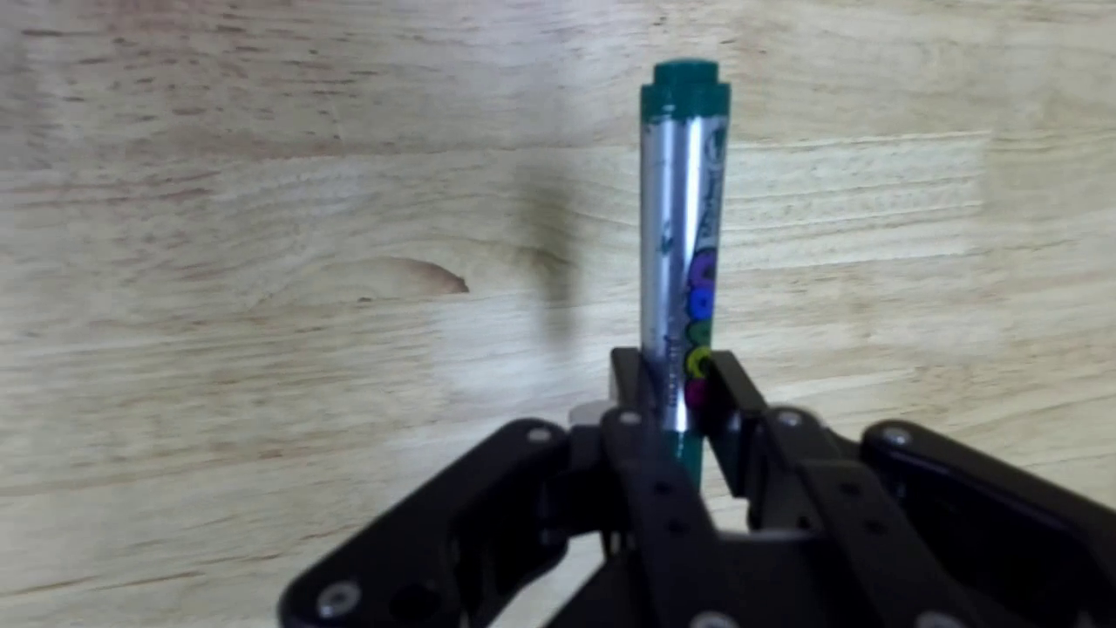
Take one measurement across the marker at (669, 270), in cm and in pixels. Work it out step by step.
True size ≈ 1.8 cm
Edge pixels: (640, 270), (716, 272)
Apparent size = √((716 − 640)² + (272 − 270)²) = 76 px
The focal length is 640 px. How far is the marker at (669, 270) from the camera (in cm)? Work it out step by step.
Distance from the camera = focal length × true size ÷ apparent size = 640 × 1.8 ÷ 76 = 15.2 cm
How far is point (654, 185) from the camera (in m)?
0.150
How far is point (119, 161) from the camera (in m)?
0.205
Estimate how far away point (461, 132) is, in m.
0.223
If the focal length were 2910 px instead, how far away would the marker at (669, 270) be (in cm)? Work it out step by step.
Distance from the camera = focal length × true size ÷ apparent size = 2910 × 1.8 ÷ 76 = 68.9 cm
